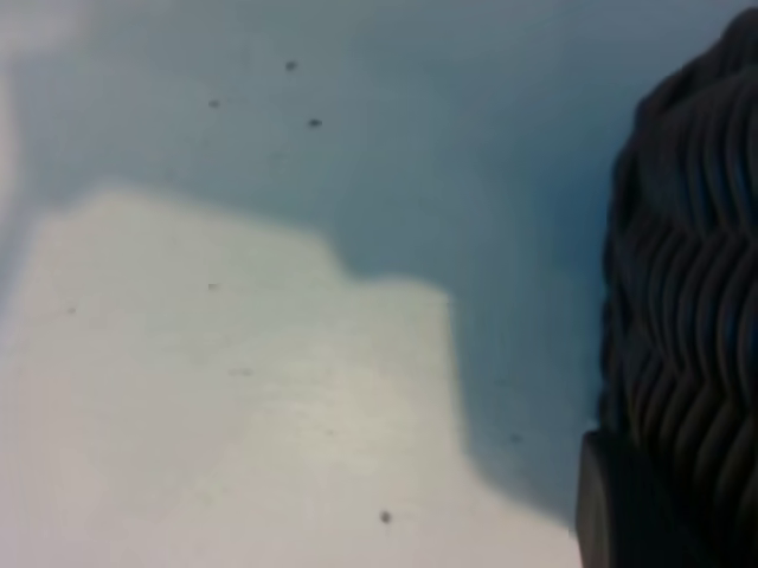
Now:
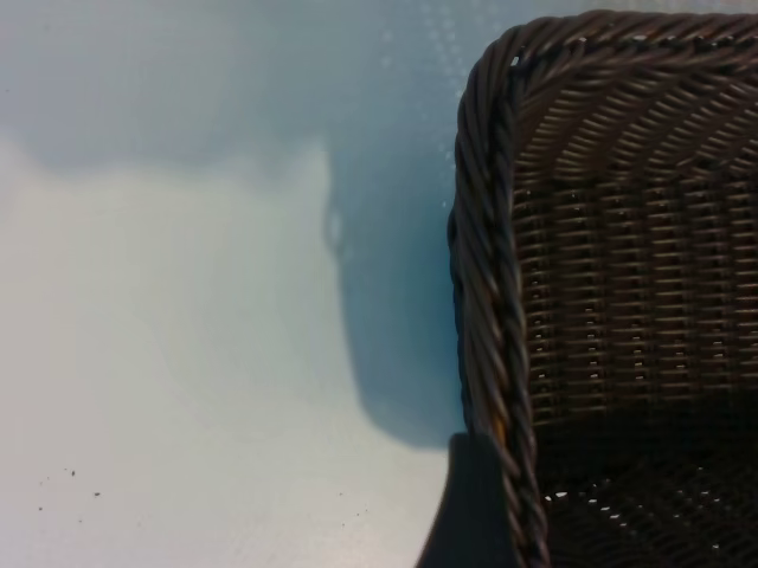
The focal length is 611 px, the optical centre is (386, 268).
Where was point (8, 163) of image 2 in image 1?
out of view
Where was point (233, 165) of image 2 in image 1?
out of view
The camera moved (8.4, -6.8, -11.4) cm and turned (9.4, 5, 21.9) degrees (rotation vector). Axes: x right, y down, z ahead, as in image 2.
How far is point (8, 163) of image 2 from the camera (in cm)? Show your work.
In image 1: out of view, so can't triangulate
Depth by eye ≈ 25.8 cm
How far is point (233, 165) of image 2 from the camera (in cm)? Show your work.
In image 1: out of view, so can't triangulate
Depth by eye ≈ 28.2 cm
